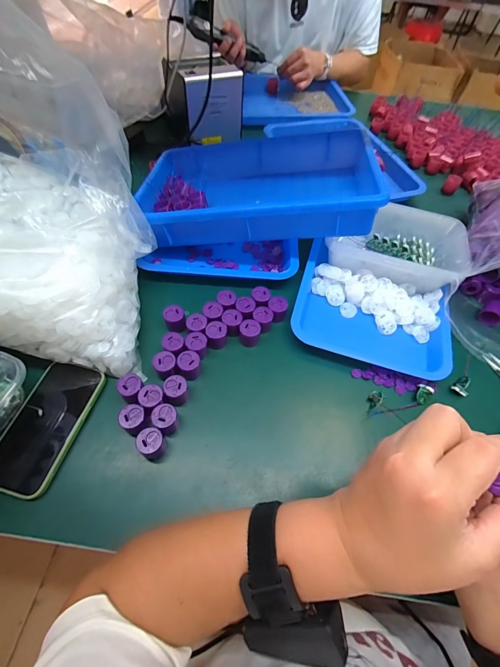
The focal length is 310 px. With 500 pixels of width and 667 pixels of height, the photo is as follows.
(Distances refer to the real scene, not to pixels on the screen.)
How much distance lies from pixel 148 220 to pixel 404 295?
39.7cm

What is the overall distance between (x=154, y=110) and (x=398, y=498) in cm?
85.0

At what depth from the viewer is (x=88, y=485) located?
327 millimetres

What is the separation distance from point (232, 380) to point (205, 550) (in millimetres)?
224

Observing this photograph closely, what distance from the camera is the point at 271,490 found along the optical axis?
34.0 centimetres

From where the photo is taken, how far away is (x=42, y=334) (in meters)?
0.342

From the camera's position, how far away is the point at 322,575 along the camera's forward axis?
7.54 inches

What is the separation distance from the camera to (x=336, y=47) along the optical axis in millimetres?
936

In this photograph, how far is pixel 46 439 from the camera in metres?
0.400

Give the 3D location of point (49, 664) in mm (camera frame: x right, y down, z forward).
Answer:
(-119, 196, 181)

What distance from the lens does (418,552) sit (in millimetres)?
164

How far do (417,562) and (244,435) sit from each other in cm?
23.4

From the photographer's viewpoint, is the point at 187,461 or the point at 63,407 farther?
the point at 63,407

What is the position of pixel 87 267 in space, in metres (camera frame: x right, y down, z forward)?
(-0.186, -0.076, 0.351)

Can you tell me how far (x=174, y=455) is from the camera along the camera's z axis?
36.1 cm

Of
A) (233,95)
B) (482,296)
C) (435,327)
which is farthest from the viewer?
(233,95)

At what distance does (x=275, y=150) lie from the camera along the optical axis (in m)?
0.571

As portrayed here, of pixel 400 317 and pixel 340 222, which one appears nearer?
pixel 340 222

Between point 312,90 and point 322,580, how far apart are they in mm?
1196

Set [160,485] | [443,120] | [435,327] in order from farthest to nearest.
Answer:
[443,120]
[435,327]
[160,485]

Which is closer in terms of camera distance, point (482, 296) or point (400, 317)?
point (400, 317)

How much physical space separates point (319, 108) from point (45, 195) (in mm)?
810

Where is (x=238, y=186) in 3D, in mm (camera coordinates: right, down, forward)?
(-21, -275, 572)
